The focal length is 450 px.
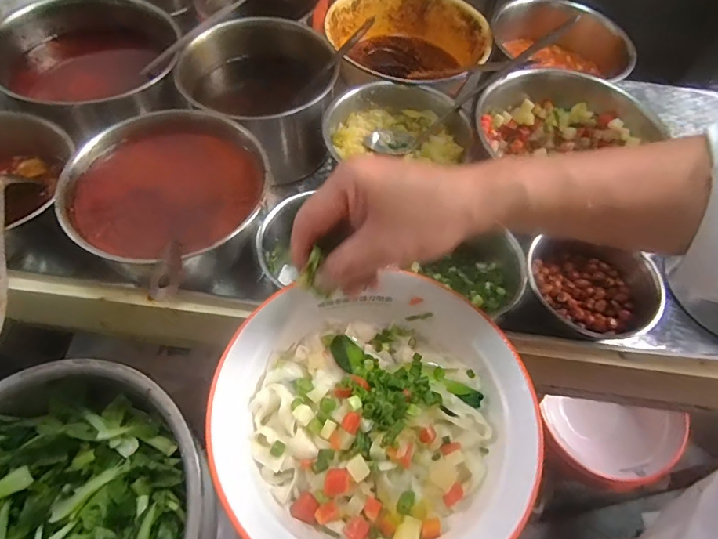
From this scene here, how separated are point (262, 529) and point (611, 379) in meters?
0.315

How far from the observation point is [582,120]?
0.511 m

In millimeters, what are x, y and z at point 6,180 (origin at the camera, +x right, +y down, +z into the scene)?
(-320, -81, 410)

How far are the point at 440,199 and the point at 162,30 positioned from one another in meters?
0.475

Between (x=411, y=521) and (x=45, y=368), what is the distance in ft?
1.484

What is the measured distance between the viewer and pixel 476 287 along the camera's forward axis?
438 mm

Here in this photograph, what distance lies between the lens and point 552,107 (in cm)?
51.7

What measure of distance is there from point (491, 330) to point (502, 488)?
104 mm

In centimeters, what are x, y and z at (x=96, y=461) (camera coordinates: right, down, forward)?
(-29.4, 21.6, 51.3)

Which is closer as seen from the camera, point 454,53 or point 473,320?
point 473,320

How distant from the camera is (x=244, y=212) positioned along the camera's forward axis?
1.307ft

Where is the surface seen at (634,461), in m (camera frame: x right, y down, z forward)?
(0.415, 0.289, 0.691)

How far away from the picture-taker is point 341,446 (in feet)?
0.983

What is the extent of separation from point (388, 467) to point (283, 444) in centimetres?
6.9

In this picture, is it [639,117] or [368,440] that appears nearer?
[368,440]

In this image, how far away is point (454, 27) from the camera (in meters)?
0.609

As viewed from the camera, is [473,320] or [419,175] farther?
[473,320]

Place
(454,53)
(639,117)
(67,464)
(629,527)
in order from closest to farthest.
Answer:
(639,117) → (67,464) → (454,53) → (629,527)

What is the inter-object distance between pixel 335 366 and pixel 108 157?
28.6 centimetres

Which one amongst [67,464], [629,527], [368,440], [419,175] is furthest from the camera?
[629,527]

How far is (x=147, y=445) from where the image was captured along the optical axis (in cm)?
52.3

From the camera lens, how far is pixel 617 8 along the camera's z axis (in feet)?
4.374

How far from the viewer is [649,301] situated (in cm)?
41.7
